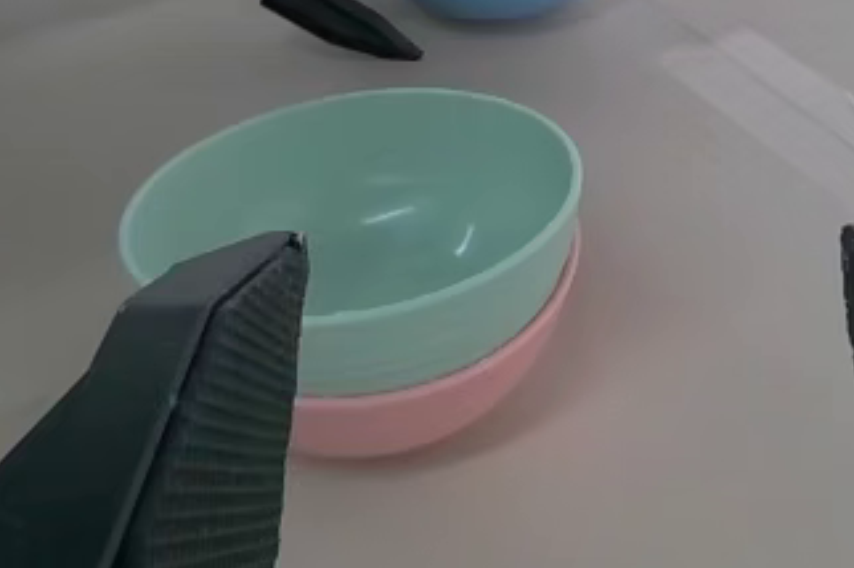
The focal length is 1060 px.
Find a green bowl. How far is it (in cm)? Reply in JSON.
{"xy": [430, 200], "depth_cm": 35.6}
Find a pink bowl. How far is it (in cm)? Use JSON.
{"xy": [362, 426], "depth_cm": 27.1}
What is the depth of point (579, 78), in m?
0.471
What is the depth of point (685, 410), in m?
0.324
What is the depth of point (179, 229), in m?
0.310
